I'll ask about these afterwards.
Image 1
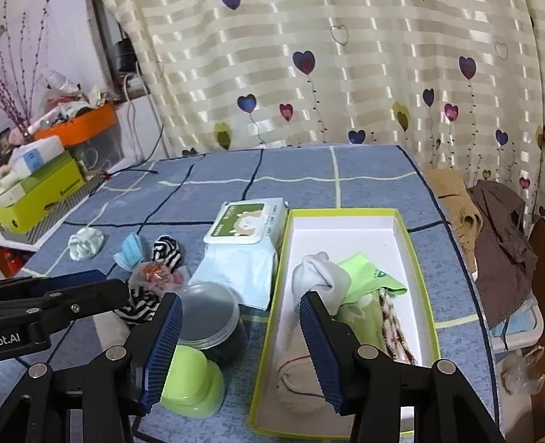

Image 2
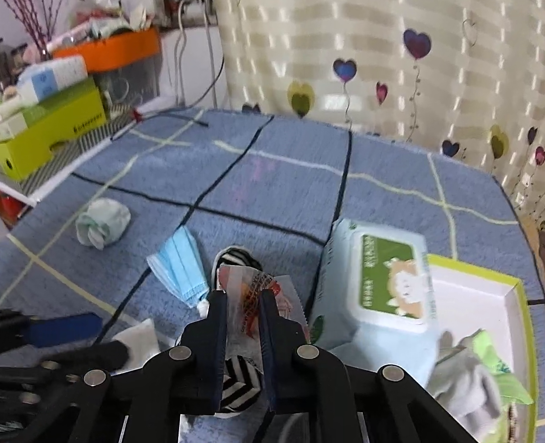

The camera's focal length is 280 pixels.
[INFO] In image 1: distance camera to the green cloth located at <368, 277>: 290 millimetres
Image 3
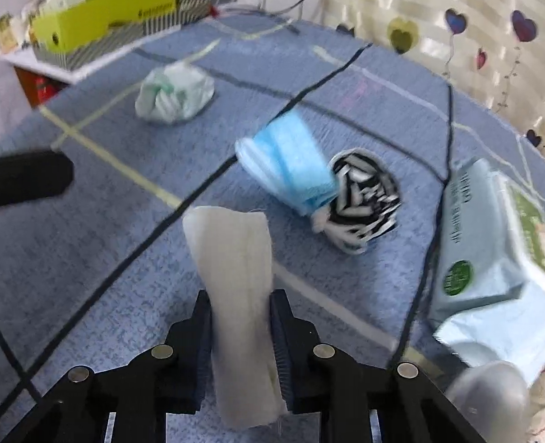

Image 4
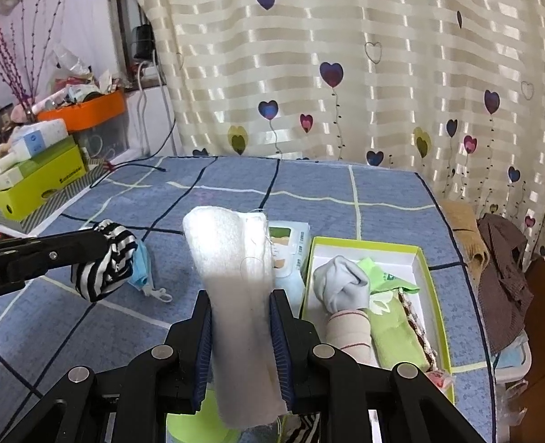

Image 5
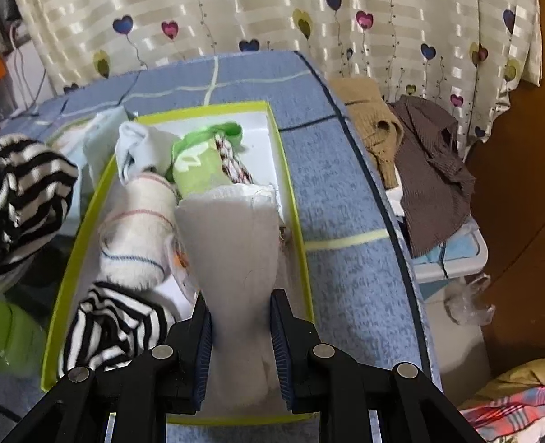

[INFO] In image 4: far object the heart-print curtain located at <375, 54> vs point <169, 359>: The heart-print curtain located at <375, 54>
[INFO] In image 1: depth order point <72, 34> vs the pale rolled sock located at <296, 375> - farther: Point <72, 34>
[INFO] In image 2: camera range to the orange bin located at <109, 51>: 460 millimetres
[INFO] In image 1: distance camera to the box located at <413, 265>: 286 millimetres
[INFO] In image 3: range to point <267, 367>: 107 millimetres
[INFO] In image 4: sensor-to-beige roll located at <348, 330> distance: 232 millimetres
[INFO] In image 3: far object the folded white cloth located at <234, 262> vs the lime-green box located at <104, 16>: The lime-green box
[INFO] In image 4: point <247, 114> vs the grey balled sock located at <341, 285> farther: Point <247, 114>
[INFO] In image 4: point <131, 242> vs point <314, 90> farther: Point <314, 90>
